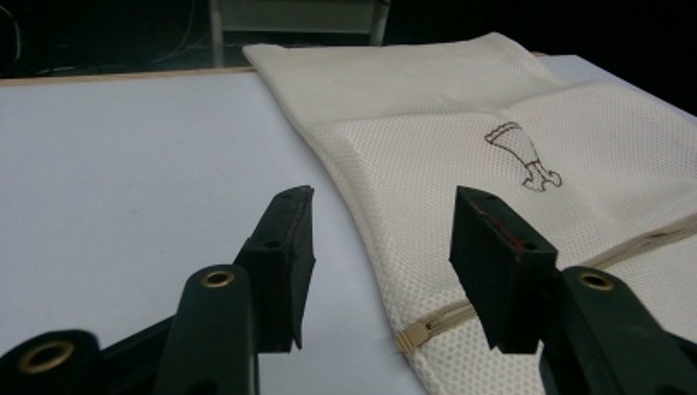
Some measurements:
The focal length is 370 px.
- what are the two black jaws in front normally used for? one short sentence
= They're used to grip and pick up objects.
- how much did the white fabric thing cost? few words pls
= Can't tell from the photo.
- Nearer to camera: pixel <438, 74>, or the bag seen at <500, 119>?
= bag seen at <500, 119>
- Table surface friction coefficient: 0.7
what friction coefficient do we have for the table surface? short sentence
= The table surface's friction coefficient is 0.7.
- the depth at pixel <330, 102> (millimeters)? No need to be exact. Just the number.
= 341
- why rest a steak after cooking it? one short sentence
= Resting lets the juices settle so less runs out when you cut it.
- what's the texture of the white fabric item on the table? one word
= Mesh
